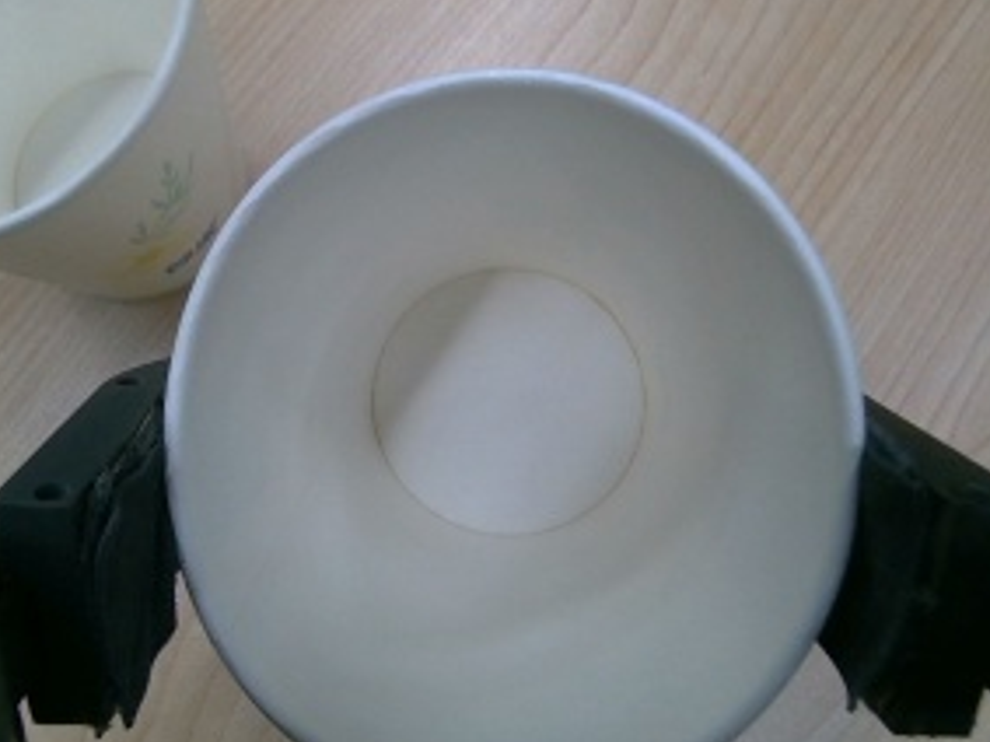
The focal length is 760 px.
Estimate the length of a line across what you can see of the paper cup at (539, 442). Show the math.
Actual span ≈ 7.1 cm
Edges: (169, 442), (858, 442)
Span in the image = 858 - 169 = 689 px
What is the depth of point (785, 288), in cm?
8.0
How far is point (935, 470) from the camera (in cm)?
7.1
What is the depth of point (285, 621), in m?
0.086
